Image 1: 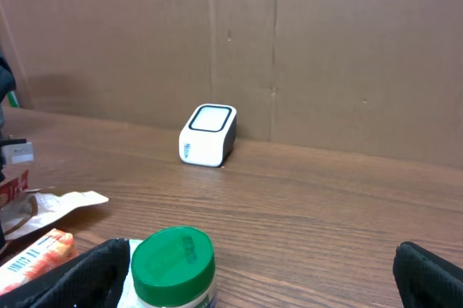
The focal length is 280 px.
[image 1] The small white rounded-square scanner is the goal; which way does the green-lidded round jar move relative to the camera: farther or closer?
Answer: farther
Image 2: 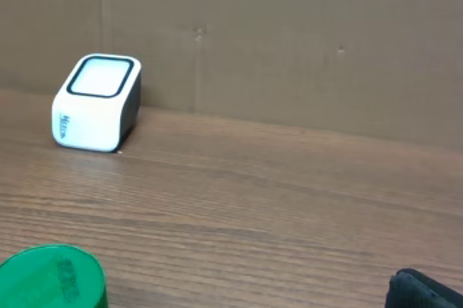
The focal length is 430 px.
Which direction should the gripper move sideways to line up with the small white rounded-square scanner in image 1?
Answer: left
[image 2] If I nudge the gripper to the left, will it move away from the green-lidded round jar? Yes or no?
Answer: no
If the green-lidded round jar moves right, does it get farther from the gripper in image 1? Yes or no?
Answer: no
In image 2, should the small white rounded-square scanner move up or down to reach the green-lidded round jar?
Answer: down
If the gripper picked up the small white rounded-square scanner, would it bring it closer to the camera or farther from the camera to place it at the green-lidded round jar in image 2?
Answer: closer
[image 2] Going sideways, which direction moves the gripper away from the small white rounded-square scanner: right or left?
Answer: right
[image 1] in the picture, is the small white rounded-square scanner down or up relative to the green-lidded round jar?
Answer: up
